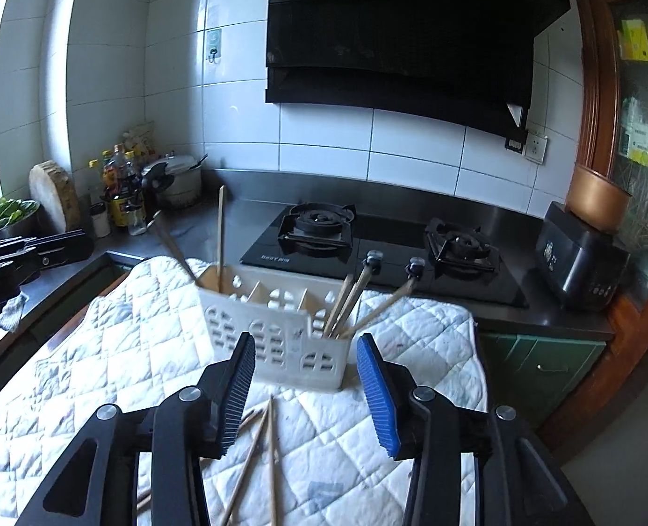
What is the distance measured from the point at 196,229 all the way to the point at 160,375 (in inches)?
22.69

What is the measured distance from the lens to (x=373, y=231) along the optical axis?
0.902 m

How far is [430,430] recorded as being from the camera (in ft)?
0.205

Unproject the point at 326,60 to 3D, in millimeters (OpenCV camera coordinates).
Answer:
(20, -632, 736)

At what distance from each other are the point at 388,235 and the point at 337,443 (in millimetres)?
685

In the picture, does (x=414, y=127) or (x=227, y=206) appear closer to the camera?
(x=414, y=127)

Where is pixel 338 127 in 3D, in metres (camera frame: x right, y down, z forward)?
(0.056, -0.473, 0.927)

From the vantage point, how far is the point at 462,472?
25.5cm

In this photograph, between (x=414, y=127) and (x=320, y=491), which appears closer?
(x=320, y=491)

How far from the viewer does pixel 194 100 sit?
0.940 metres

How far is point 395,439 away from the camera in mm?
66

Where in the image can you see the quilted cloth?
(127, 334)

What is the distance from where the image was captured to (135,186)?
0.779 m

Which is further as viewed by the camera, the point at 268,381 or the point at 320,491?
the point at 268,381

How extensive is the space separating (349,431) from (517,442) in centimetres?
30.8

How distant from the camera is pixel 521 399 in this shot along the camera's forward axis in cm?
66.0

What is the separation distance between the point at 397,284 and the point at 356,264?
12.0cm

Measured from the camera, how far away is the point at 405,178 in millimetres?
974
